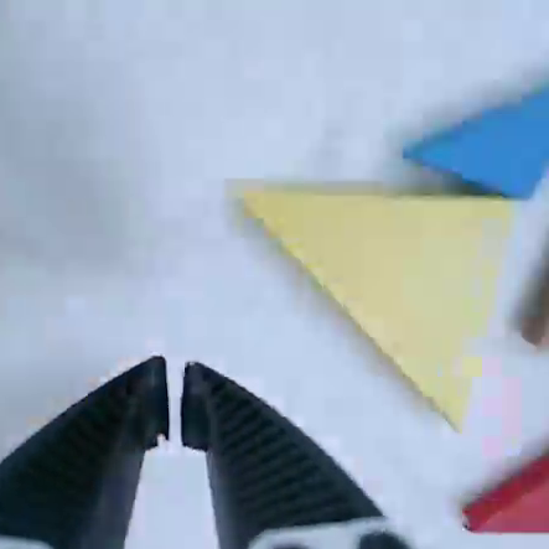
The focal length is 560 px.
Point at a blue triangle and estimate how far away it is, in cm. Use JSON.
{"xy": [513, 138], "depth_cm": 12.9}
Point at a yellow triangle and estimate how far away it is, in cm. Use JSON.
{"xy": [395, 279], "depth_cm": 14.1}
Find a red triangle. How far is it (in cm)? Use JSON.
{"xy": [532, 502], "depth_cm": 16.1}
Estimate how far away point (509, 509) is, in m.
0.16
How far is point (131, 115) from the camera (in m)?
0.14
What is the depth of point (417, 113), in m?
0.14
